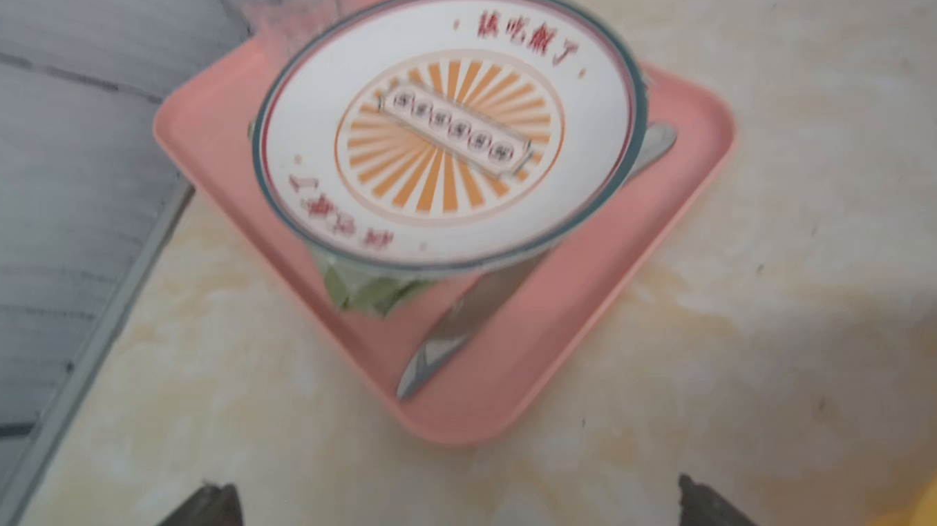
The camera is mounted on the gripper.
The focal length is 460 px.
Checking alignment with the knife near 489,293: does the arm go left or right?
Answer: Right.
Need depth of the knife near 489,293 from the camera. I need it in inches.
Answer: 8.1 in.
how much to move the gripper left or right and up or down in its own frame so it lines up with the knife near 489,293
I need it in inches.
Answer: Right 1.0 in, down 1.2 in.
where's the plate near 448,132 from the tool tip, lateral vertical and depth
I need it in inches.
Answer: Right 0.3 in, up 0.8 in, forward 6.8 in.
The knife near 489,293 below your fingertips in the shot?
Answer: No.
